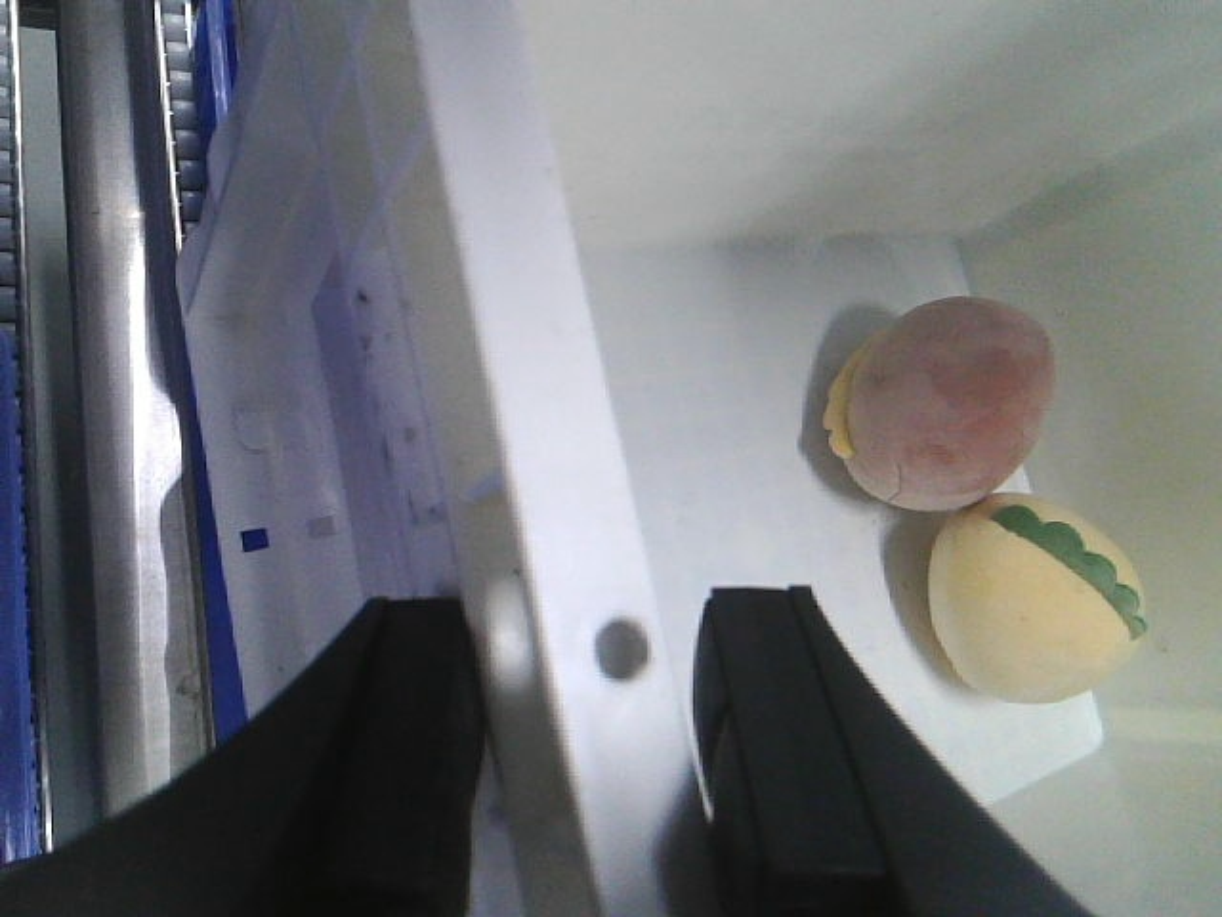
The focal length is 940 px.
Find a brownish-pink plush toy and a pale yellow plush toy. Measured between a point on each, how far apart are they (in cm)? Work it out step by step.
Brownish-pink plush toy: at (940, 402), depth ~ 34.8 cm
Pale yellow plush toy: at (1037, 600), depth ~ 33.0 cm
Gap in the image plane ~ 7.4 cm
Depth gap = 34.8 - 33.0 = 1.8 cm
Distance = sqrt(gap in the image plane**2 + depth gap**2) = sqrt(7.4**2 + 1.8**2) = 7.6 cm
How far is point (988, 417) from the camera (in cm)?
34.3
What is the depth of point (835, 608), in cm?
37.5
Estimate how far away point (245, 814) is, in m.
0.071
